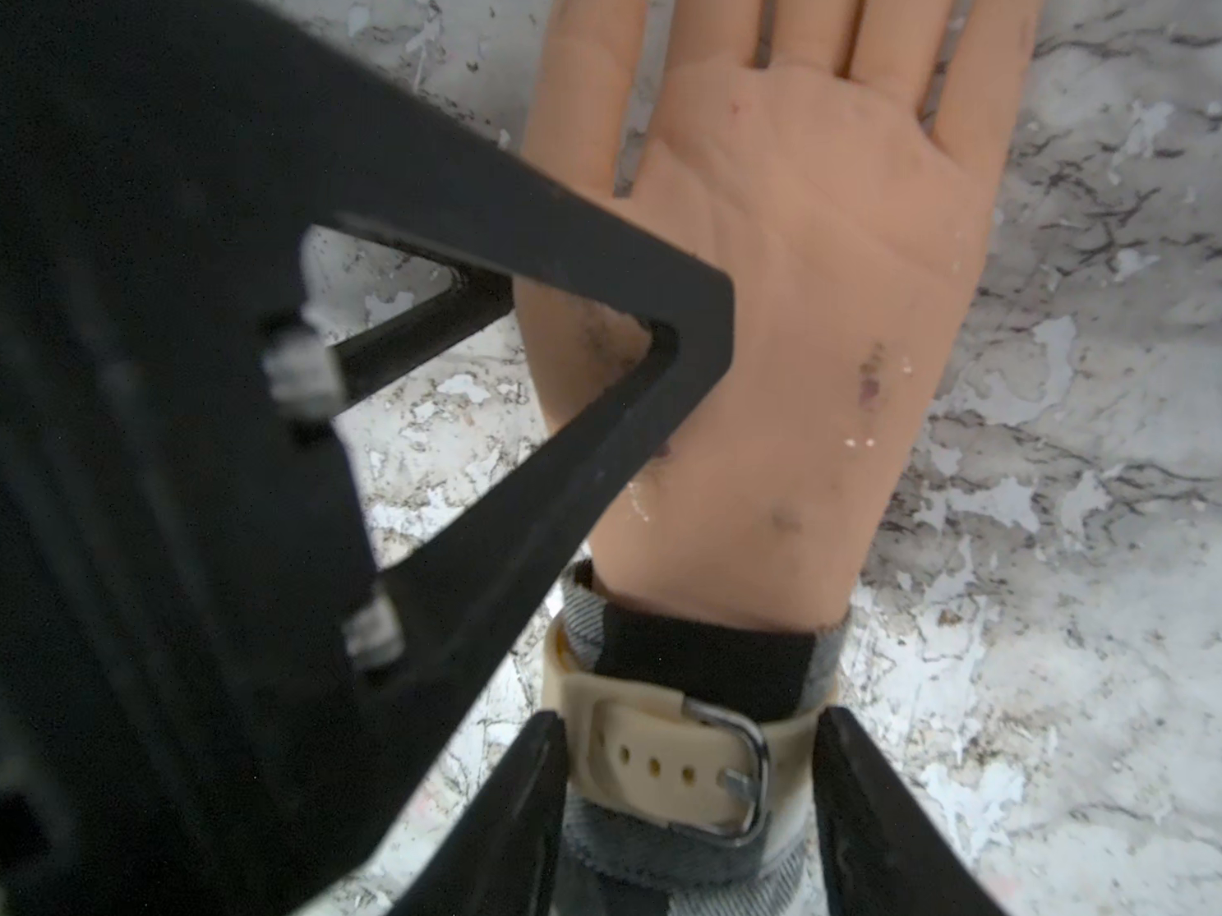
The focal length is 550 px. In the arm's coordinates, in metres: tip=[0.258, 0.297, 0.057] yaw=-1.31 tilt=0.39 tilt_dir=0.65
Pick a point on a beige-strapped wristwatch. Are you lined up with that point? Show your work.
Beige-strapped wristwatch: at (657, 766)
Where the gripper would land: (679, 746)
Gap right in the image ≈ -0.003 m
Gap up in the image ≈ 0.001 m
Image right, in the arm's axes = (cos(yaw), sin(yaw)) = (cos(-1.31), sin(-1.31)) = (0.258, -0.966)
Image up, in the arm's axes = (-sin(yaw), cos(yaw)) = (0.966, 0.258)
Move = gap right * image right + gap up * image up = -0.003 * (0.258, -0.966) + 0.001 * (0.966, 0.258) = (0.000, 0.003) m
Goal = tip + move = (0.258, 0.297) + (0.000, 0.003) = (0.258, 0.300) m
Distance to move = sqrt(0.000^2 + 0.003^2) = 0.003 m
Lined up (within 0.02 m)? 0.003 < 0.02, so yes
